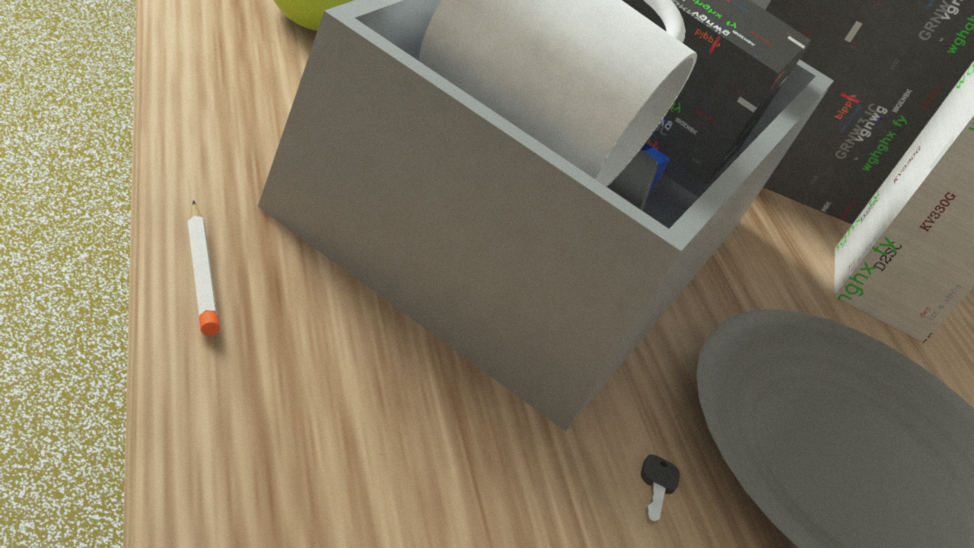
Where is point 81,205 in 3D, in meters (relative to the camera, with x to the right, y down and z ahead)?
(-0.536, -0.091, 1.487)

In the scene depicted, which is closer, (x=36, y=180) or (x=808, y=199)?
(x=808, y=199)

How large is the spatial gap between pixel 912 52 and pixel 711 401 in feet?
1.11

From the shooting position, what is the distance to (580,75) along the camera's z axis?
0.53m

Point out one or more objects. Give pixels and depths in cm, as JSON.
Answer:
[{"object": "key", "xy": [659, 483], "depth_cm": 54.7}]

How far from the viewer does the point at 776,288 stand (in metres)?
0.74

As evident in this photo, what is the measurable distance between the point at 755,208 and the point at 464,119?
370mm

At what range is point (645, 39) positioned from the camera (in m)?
0.54

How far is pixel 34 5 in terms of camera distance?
70.69 inches

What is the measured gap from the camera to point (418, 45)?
0.62 meters

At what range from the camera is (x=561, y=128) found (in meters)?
0.54

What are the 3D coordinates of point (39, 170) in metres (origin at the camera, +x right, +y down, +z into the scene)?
(-0.600, -0.139, 1.506)

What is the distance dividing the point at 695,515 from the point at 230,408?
228mm

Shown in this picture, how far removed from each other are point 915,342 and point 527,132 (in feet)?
1.18

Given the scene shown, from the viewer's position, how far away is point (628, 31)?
1.767 feet

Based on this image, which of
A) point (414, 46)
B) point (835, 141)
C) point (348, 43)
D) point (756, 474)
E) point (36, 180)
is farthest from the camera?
point (36, 180)

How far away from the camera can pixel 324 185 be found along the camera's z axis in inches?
22.33

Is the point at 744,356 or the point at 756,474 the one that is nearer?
the point at 756,474
